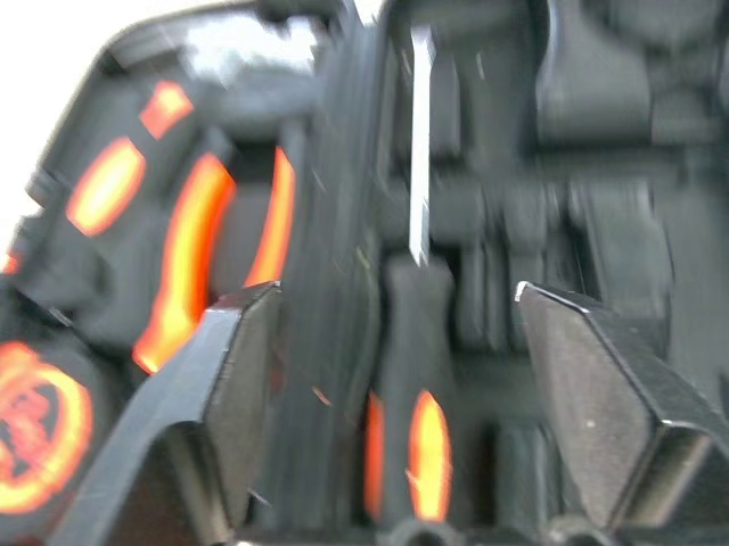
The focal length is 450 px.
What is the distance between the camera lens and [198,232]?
0.161m

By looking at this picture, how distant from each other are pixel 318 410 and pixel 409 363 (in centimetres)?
2.7

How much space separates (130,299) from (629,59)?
187 millimetres

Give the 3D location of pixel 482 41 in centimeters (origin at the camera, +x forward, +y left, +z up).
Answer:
(16.9, -4.4, 8.8)

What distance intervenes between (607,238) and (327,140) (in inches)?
3.73

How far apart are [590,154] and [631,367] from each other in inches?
3.98

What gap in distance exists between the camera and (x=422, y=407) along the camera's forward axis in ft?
0.382

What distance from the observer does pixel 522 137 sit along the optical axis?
0.493ft

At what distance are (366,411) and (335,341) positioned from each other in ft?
0.068

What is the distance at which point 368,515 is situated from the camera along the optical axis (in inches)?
4.42

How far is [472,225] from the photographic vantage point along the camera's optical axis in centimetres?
13.9

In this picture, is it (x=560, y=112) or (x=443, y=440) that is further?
(x=560, y=112)

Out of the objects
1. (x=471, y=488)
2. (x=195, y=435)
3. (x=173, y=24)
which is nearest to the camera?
(x=195, y=435)

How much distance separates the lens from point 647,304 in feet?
0.366

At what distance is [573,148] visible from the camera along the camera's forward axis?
0.486 ft

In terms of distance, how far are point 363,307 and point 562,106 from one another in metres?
0.095

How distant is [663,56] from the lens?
0.148 m

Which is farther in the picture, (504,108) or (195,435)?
(504,108)

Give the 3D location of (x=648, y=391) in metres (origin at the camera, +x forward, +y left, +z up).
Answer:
(0.064, -0.041, -0.017)

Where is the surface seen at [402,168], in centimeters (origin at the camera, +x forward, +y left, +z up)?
(15.5, -1.3, 3.6)

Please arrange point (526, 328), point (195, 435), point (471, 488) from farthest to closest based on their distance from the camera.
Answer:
point (526, 328)
point (471, 488)
point (195, 435)

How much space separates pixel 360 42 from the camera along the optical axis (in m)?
0.173

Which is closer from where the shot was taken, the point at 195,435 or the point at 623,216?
the point at 195,435
